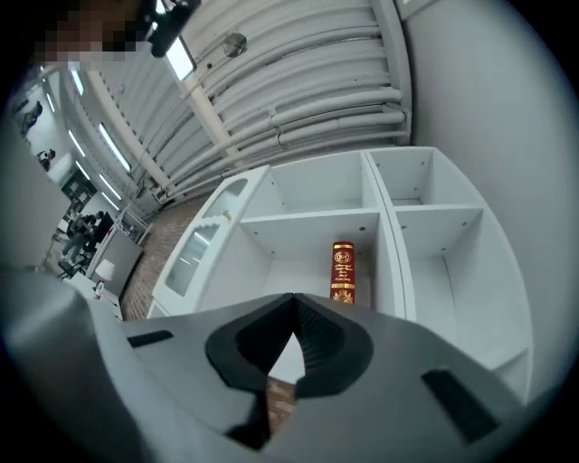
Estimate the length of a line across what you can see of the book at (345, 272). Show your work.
Actual span ≈ 5.1 cm
Endpoints: (331, 272), (355, 272)
Apparent span = 355 − 331 = 24 px
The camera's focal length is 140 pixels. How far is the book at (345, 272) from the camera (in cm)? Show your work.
Distance from the camera = focal length × actual span / apparent span = 140 × 5.1 / 24 = 29.8 cm
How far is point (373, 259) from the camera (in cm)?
33.2
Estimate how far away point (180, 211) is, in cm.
172.0
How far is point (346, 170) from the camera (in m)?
0.484
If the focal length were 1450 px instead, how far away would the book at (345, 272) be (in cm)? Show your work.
Distance from the camera = focal length × actual span / apparent span = 1450 × 5.1 / 24 = 308.1 cm
